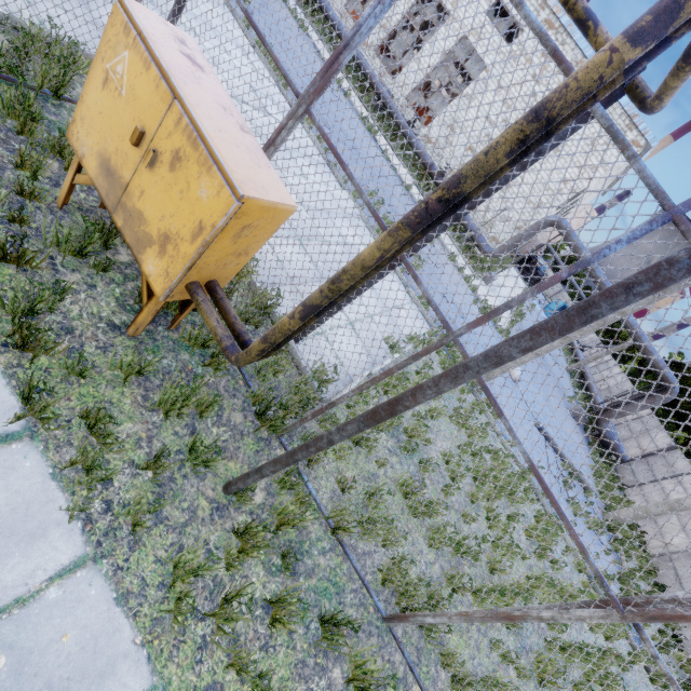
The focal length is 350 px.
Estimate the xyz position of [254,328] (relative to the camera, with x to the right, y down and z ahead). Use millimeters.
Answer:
(-1264, -232, 4785)

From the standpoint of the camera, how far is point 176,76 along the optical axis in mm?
2439

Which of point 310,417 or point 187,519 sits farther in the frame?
point 310,417

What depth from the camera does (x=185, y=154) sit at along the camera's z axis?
2475mm

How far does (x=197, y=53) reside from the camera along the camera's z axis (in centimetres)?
287

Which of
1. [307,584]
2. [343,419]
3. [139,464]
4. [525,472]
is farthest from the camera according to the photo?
[525,472]

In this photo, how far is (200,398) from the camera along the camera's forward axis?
3.42 m

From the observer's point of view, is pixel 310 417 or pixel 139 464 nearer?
pixel 139 464

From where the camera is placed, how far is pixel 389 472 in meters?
5.40

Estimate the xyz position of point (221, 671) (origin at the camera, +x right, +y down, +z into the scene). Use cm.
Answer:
(-96, 252, 267)

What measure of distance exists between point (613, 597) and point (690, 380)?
4119 centimetres

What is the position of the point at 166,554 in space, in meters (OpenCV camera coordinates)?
(-1.44, 1.68, 2.79)

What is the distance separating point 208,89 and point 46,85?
302 centimetres

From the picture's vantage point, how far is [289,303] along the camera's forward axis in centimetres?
568

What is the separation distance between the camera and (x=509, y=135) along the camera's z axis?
1642 millimetres

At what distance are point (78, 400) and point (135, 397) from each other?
433mm

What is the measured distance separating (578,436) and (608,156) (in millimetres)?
17284

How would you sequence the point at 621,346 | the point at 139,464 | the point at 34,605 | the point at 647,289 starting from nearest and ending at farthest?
the point at 647,289
the point at 34,605
the point at 139,464
the point at 621,346

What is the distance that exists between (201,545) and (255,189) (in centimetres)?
279

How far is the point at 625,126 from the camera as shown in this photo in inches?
818

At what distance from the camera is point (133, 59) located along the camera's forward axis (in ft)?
8.26

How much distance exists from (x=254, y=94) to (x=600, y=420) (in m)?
24.1

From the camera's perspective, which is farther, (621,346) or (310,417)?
(621,346)
